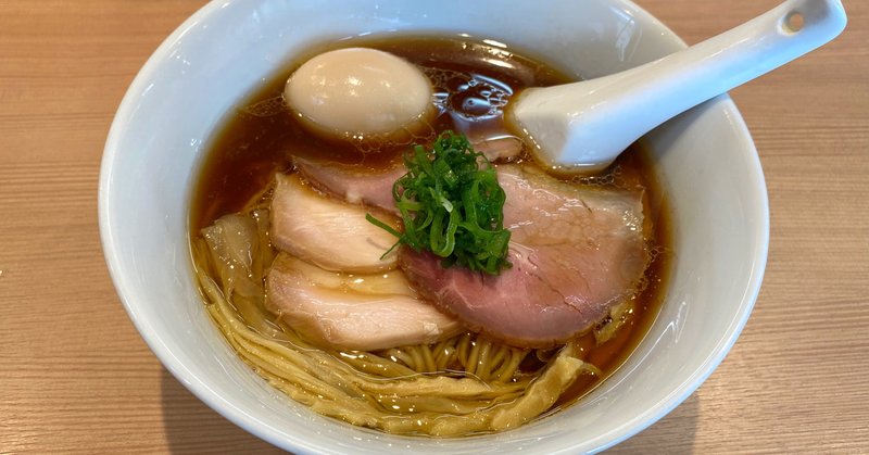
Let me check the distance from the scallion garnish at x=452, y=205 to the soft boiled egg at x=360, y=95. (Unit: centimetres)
7.3 centimetres.

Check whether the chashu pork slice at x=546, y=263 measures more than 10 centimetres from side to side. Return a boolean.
False

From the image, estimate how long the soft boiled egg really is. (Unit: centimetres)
5.5 centimetres.

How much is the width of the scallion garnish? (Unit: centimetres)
3.9 centimetres.

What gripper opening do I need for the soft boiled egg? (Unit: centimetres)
3.4 centimetres.

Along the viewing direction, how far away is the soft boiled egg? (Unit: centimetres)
29.5 centimetres.

